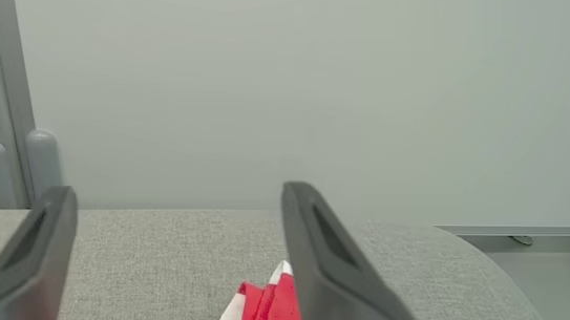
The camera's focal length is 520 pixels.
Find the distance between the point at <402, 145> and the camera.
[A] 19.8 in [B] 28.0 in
B
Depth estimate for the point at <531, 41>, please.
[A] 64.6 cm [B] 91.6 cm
A
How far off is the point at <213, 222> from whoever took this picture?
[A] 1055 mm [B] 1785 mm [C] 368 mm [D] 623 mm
C
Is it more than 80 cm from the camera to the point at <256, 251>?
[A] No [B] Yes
A
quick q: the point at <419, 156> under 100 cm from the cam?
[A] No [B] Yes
B
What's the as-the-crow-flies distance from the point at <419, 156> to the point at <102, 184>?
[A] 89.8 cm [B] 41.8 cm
B
